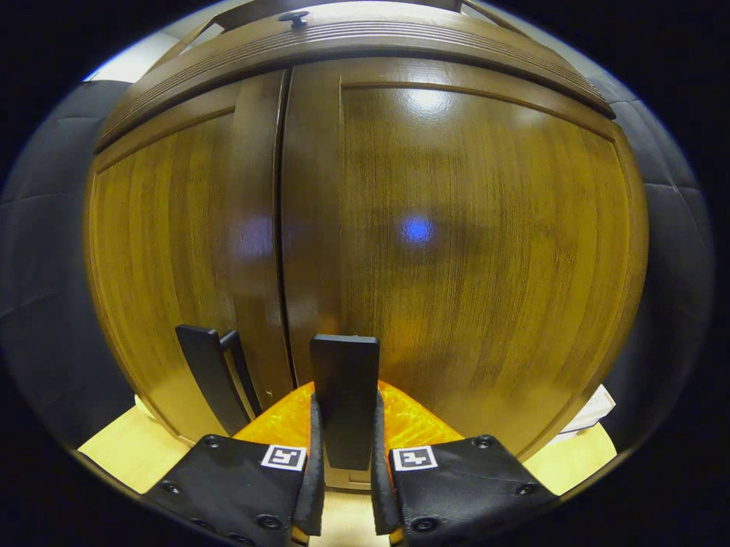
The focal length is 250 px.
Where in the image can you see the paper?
(589, 411)

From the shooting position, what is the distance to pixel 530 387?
13.2 centimetres

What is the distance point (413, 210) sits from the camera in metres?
0.113

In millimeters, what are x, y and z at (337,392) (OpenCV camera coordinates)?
(-12, 63, 101)

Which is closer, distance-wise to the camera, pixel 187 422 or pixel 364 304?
pixel 364 304

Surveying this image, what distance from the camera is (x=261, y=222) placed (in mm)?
113

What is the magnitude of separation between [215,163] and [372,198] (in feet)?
0.321

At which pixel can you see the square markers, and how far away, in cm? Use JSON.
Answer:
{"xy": [285, 456], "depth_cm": 5.4}

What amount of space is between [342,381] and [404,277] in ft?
0.209

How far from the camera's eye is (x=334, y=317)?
0.410ft

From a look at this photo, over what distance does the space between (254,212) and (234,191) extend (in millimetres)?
19

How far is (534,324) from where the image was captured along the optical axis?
0.396ft

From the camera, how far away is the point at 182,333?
4.11 inches

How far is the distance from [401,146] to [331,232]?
6.1cm

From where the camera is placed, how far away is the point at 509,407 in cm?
13.9

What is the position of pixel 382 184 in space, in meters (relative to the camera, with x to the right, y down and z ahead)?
(0.009, -0.049, 0.110)

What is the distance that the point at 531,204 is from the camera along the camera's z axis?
0.105 meters
